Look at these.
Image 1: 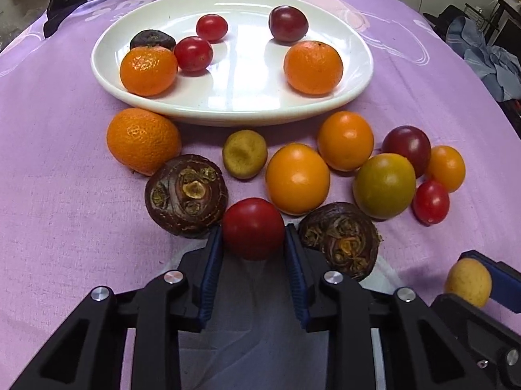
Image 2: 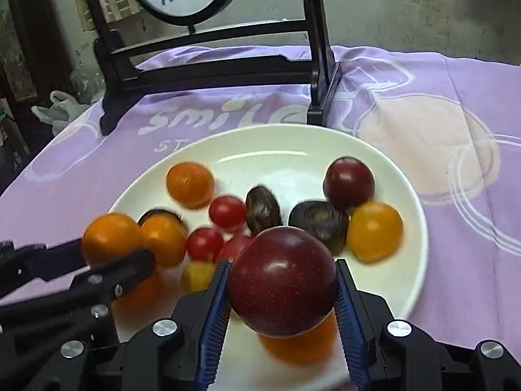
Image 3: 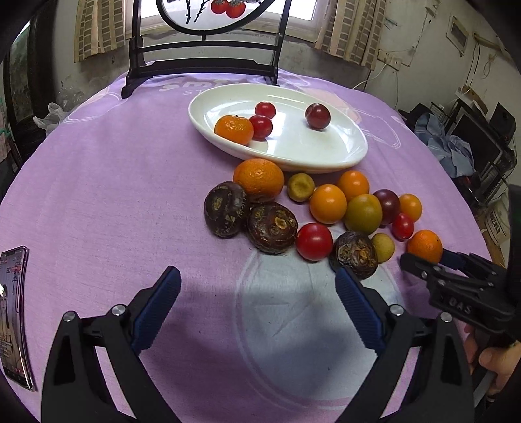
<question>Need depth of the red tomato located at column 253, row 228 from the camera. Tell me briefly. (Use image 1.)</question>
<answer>Maybe 10.2 cm.</answer>
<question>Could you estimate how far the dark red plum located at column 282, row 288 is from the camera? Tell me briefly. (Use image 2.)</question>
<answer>Around 9.6 cm.</answer>
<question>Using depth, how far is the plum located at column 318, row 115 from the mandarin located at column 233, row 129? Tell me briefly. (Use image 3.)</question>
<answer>14.7 cm or so.</answer>
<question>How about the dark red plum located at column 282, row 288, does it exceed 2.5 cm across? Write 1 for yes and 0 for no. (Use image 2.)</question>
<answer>1</answer>
